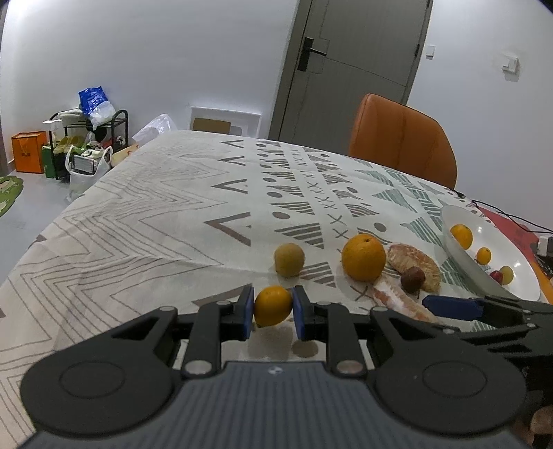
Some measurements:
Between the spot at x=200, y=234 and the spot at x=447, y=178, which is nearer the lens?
spot at x=200, y=234
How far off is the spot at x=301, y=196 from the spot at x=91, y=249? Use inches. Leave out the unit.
9.5
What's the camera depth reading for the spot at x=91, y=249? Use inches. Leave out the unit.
6.9
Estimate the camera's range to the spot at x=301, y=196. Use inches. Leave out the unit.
12.6
